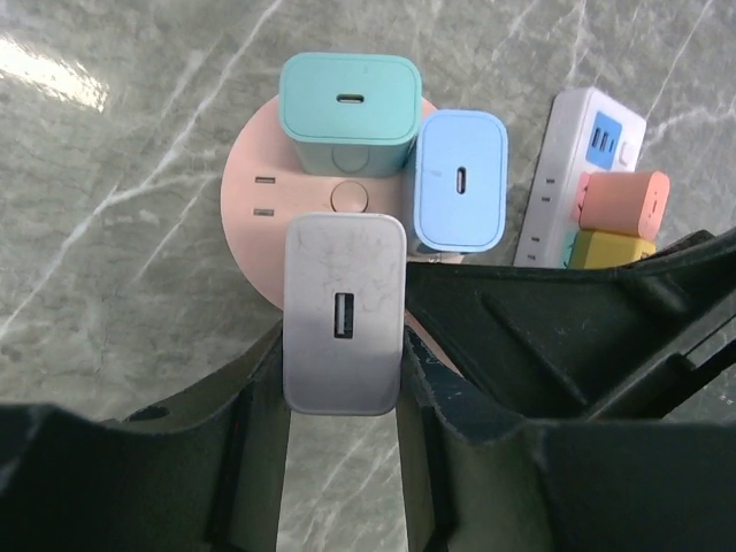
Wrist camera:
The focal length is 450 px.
Q1. What's the light blue block located at (349, 106)'s width (meters)? Digits only.
A1. 0.039

Q2. which one closer to camera, the light blue block located at (349, 106) or the socket located at (593, 135)?
A2. light blue block

